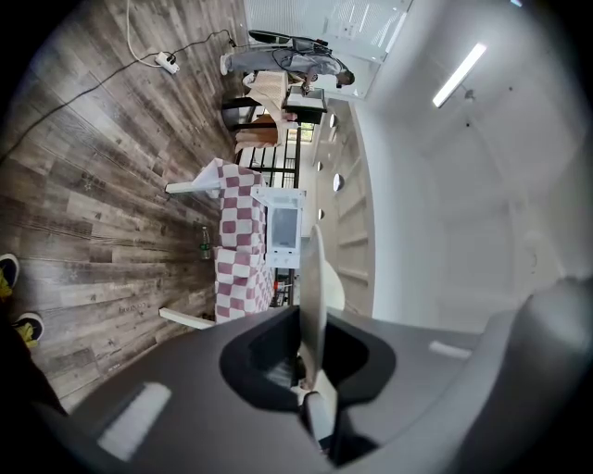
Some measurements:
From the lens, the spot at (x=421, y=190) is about 209 cm away.
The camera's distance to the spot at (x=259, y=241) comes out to 85 cm.
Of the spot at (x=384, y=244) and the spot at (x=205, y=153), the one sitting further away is the spot at (x=384, y=244).
